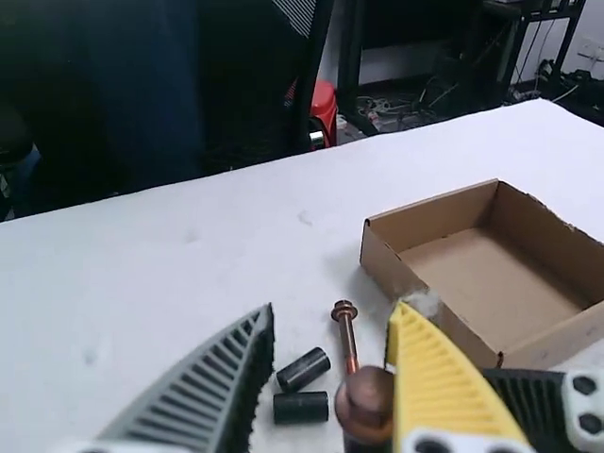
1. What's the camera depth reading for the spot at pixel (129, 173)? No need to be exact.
522 mm
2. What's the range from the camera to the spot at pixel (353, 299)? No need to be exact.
348 mm
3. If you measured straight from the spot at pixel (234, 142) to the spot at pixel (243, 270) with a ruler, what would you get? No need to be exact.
404 mm
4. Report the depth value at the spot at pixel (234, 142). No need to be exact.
731 mm
